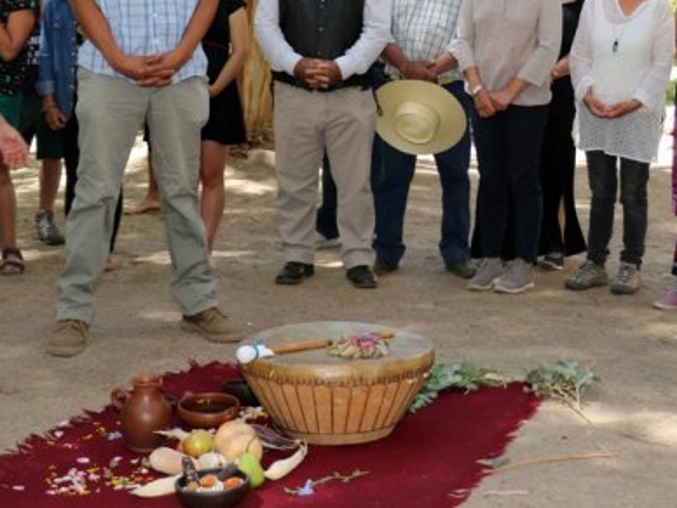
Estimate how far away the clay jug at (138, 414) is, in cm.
415.2
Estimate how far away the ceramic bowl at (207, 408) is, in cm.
427.0
